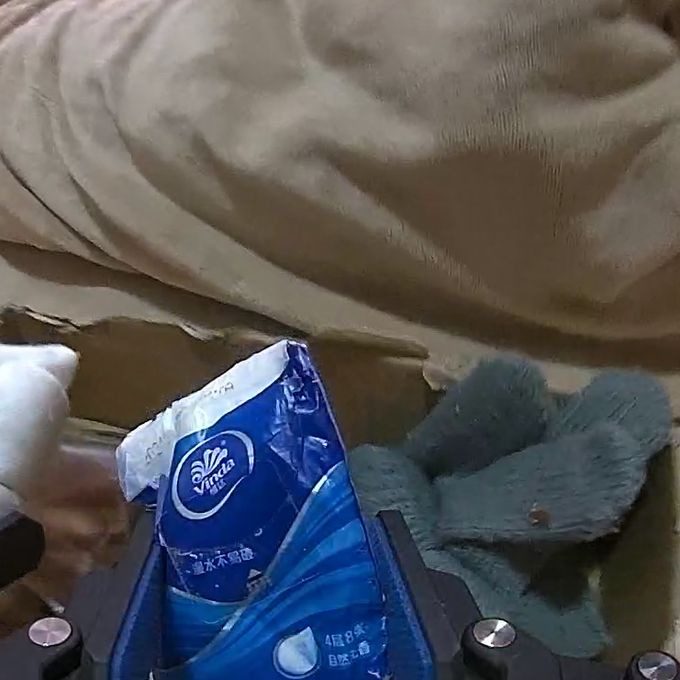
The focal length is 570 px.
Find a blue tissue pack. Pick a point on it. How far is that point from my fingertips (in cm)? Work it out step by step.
Where the fingertips would meet: pixel (274, 533), depth ≈ 12.9 cm
Blue tissue pack: pixel (270, 610), depth ≈ 9.8 cm
Forward = object depth - fingertip depth = 9.8 - 12.9 = -3.1 cm
Right of the fingertips ≈ -0.1 cm
Down from the fingertips ≈ 0.6 cm
Total distance = √(forward² + right² + down²) = √((-3.1)² + (-0.1)² + 0.6²) = 3.2 cm
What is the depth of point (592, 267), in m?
0.184
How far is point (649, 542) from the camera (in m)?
0.119
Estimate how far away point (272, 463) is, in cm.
10.3
